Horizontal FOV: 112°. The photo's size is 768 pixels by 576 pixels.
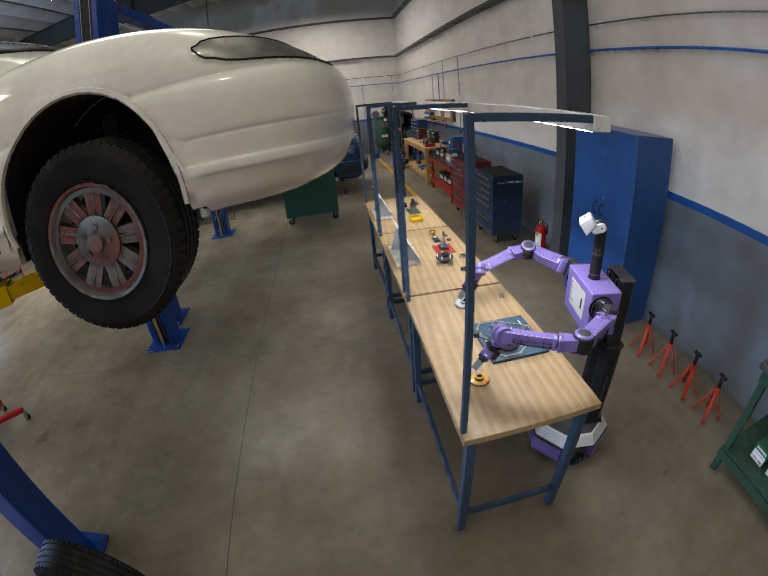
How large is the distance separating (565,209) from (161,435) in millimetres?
4606

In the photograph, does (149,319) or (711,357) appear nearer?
(149,319)

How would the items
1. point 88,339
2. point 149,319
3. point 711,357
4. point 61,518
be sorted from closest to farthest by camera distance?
1. point 149,319
2. point 61,518
3. point 711,357
4. point 88,339

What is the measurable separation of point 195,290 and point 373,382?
3.12m

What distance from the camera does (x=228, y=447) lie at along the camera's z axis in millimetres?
2482

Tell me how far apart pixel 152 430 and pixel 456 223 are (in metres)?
5.17

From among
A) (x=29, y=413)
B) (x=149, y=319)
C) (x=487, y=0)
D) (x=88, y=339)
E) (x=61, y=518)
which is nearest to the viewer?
(x=149, y=319)

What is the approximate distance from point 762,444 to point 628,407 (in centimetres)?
109.5

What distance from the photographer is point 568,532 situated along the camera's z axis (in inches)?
66.81

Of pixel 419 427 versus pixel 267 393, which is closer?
pixel 419 427

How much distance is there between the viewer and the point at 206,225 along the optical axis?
762.8 cm

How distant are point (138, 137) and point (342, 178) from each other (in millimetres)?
7409

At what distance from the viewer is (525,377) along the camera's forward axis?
168.7cm

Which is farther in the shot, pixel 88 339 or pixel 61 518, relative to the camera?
pixel 88 339

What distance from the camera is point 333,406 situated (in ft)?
9.26

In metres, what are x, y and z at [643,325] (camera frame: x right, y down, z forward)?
(2.559, 0.370, 3.267)

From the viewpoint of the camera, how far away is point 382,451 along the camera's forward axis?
241.0 centimetres

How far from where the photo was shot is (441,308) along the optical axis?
2.29 meters

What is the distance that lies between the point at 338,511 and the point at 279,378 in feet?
4.60

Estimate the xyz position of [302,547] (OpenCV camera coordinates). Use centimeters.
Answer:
(-45.0, 143.1, 180.2)

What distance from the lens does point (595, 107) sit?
3520 mm

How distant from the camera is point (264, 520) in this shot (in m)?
1.96

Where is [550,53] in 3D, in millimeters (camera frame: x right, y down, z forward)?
(2106, -2966, 4030)
